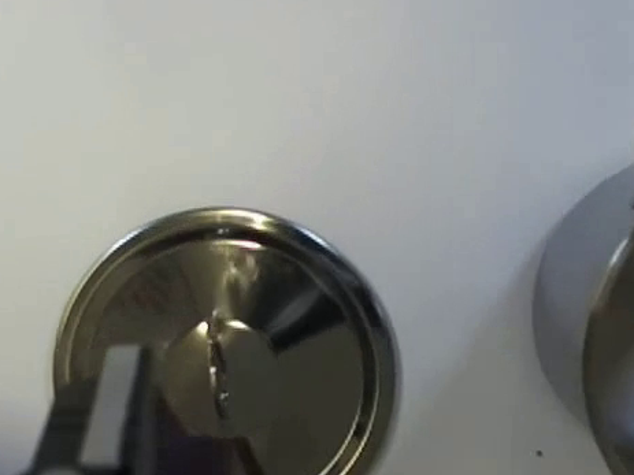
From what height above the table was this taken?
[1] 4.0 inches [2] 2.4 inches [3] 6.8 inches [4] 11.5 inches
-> [4] 11.5 inches
